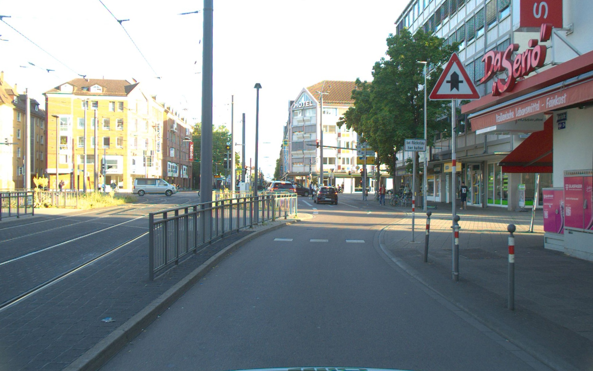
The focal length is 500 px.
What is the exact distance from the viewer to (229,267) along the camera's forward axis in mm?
9282

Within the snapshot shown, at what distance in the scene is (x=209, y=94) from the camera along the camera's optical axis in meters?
13.8

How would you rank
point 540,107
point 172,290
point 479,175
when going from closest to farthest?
point 172,290, point 540,107, point 479,175

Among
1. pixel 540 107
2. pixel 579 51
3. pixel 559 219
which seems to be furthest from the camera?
pixel 559 219

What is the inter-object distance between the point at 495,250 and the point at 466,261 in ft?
6.85

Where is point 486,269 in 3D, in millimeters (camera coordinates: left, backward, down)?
(-3353, -9040, 1508)

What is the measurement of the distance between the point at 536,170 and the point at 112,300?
13.7 m

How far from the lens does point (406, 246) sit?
12514 mm

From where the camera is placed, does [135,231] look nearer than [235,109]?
Yes

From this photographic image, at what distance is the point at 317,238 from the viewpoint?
14.4m

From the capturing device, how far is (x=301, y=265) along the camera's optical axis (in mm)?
9728

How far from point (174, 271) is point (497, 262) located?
6085 millimetres

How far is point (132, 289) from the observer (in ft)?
22.1

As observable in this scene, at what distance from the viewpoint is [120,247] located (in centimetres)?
1142

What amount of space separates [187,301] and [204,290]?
67cm

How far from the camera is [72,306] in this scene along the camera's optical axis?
5857 millimetres

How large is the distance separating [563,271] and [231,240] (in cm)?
751

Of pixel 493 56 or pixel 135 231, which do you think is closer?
pixel 493 56

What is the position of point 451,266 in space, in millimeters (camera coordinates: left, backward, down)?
(-2613, -8693, 1393)

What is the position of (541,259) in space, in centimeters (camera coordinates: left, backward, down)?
(-486, -1010, 148)

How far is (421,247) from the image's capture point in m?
12.5

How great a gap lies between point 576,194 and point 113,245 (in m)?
10.4

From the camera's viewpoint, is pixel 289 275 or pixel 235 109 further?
pixel 235 109
